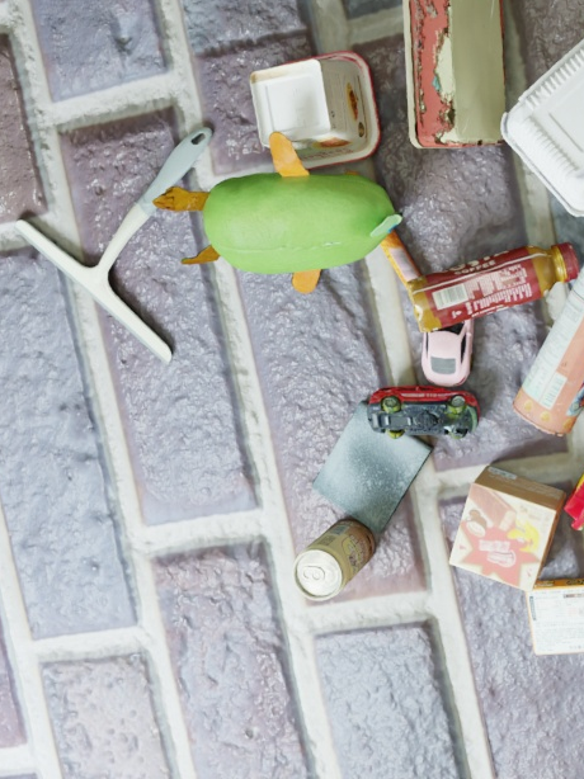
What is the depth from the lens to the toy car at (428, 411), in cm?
124.7
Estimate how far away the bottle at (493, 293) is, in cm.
119.8
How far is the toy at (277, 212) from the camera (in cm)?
120.4
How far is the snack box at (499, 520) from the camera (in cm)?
122.9
